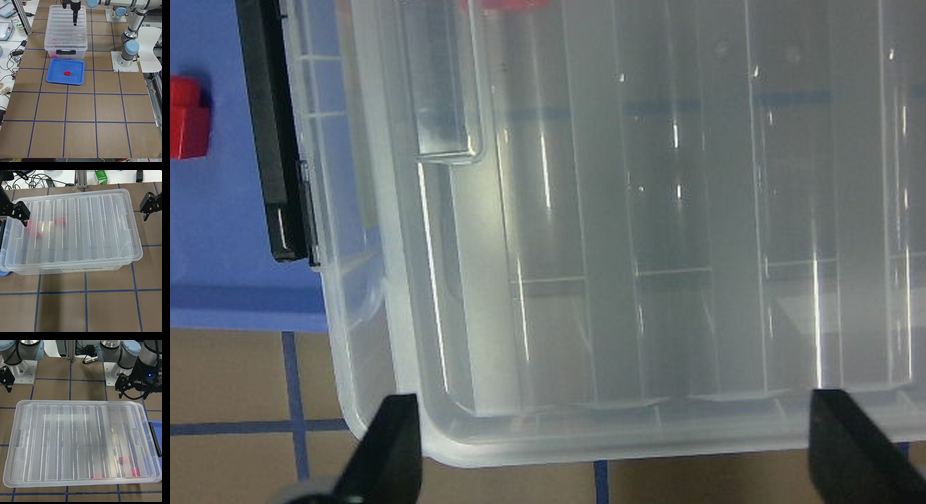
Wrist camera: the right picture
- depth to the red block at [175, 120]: 450 mm
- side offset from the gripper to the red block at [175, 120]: 287 mm to the left
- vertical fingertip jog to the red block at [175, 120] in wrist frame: 62 mm up
